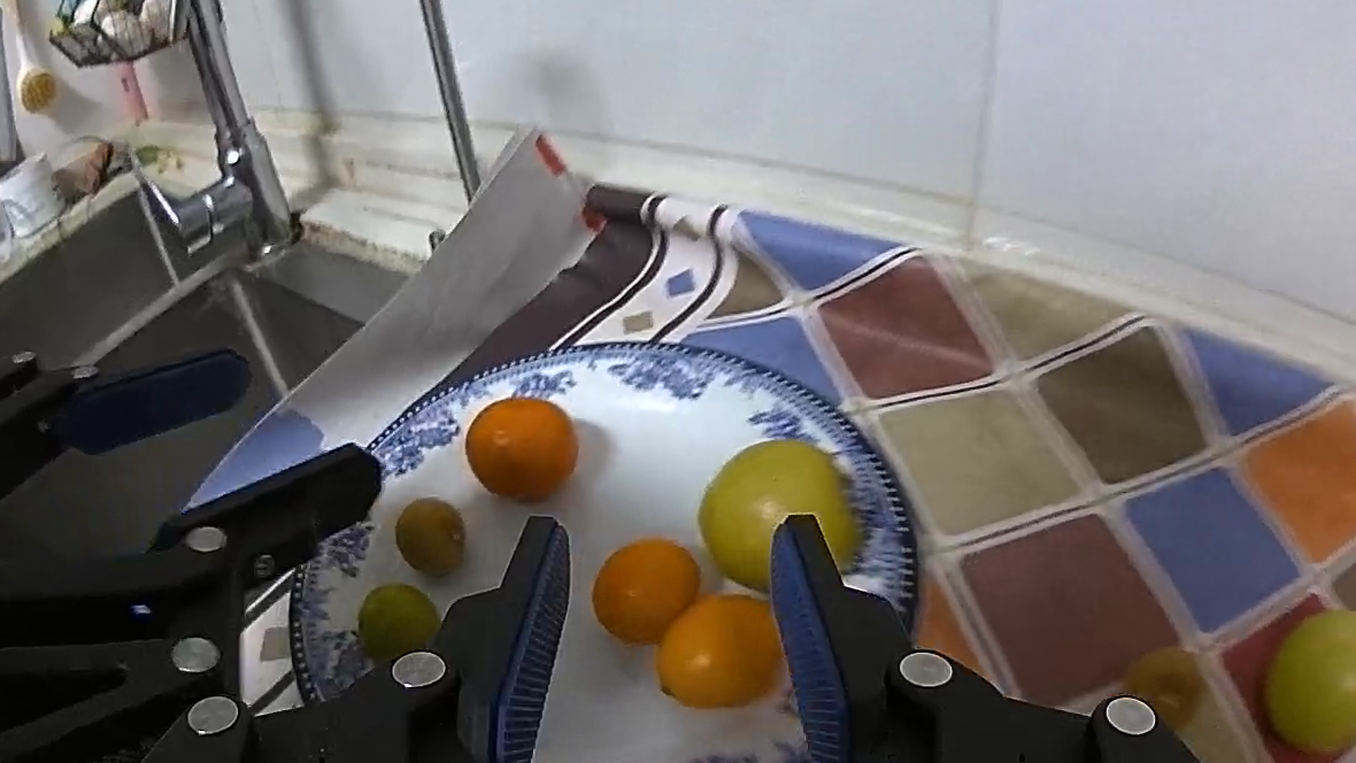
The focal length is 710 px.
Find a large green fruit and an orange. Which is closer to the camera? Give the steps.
Large green fruit: at (771, 479), depth: about 20.9 cm
Orange: at (522, 444), depth: about 24.9 cm
Compare the depths: 20.9 < 24.9
Answer: large green fruit
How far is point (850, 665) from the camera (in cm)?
7.4
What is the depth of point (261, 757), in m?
0.06
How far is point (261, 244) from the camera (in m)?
0.50
